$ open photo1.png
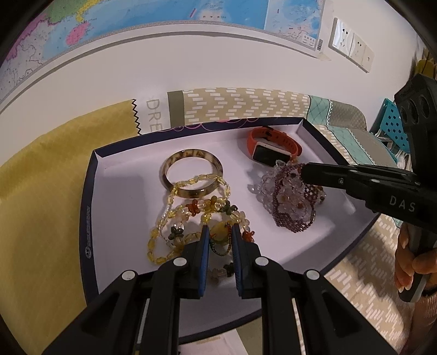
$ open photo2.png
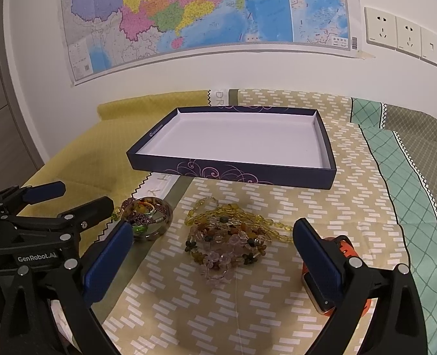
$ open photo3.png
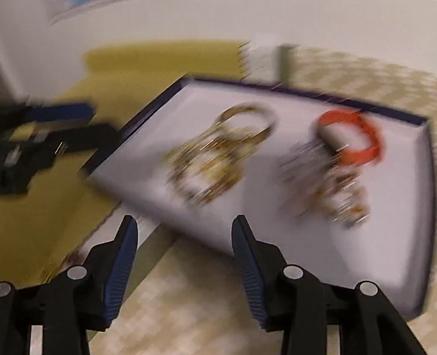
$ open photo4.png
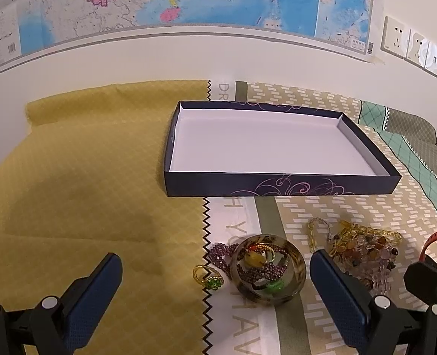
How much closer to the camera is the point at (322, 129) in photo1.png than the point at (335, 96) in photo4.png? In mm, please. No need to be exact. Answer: 164 mm.
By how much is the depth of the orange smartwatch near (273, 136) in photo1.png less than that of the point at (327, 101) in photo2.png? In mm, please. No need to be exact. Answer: 156 mm.
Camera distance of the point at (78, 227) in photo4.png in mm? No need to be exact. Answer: 189 mm.
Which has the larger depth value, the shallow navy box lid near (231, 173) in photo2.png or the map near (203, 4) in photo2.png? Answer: The map.
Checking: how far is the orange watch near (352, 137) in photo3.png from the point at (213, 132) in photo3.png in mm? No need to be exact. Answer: 142 mm.
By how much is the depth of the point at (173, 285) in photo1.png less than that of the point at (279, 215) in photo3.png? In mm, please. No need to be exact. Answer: 135 mm.
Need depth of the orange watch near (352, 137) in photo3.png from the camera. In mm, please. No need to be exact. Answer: 232 mm.
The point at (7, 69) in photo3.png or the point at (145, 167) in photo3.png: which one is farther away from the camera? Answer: The point at (7, 69) in photo3.png.
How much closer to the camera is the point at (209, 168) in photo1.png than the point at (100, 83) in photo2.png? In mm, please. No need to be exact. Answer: 370 mm.
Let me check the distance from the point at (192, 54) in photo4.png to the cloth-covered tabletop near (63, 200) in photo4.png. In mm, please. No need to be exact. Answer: 337 mm.
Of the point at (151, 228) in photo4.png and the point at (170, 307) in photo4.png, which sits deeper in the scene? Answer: The point at (151, 228) in photo4.png.
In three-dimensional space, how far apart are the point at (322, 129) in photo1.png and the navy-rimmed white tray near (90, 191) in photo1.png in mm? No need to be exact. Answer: 372 mm.
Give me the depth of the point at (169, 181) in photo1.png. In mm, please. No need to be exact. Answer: 161 mm.
